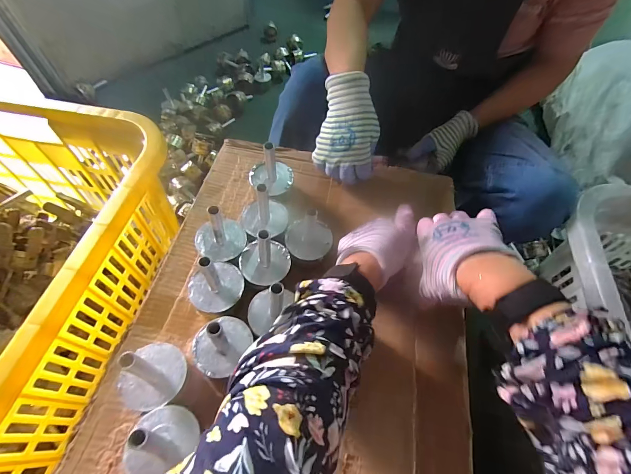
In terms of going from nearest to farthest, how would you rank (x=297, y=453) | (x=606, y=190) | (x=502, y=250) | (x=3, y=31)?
(x=297, y=453)
(x=502, y=250)
(x=606, y=190)
(x=3, y=31)

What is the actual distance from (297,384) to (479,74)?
0.632 metres

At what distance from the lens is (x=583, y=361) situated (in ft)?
0.668

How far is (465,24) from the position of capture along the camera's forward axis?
1.828 feet

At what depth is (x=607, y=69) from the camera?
3.043 feet

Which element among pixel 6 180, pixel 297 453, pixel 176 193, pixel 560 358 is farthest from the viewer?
pixel 176 193

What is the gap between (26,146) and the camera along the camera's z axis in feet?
1.990

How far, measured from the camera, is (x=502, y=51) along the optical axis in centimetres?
54.8

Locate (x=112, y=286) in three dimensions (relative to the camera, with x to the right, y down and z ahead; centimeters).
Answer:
(-30.4, 7.5, 47.5)

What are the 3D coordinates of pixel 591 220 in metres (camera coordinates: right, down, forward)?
(0.378, -0.023, 0.425)

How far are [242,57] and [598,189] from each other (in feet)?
4.029

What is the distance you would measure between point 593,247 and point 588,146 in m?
0.698

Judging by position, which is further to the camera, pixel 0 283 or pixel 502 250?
pixel 0 283

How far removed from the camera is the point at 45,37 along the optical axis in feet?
3.373

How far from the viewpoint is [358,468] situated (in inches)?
12.23

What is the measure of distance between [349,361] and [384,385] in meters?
0.132

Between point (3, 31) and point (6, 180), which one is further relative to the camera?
point (3, 31)

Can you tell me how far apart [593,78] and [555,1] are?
2.158 ft

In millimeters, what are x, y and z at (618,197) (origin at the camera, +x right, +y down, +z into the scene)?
(445, -57, 456)

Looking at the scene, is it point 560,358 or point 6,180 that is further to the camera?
point 6,180

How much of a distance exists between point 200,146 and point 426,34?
0.646 metres

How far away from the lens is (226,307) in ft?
1.160

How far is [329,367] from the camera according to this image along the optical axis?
9.30 inches
